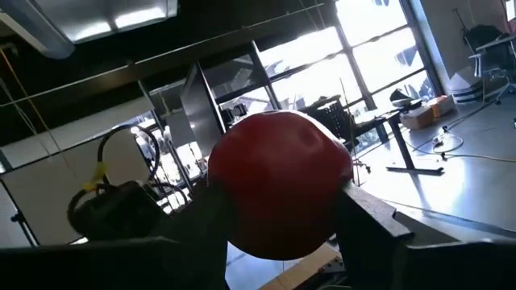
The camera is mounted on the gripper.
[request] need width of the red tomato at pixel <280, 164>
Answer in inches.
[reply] 2.0 in.
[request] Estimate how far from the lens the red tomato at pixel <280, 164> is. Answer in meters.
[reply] 0.093 m.
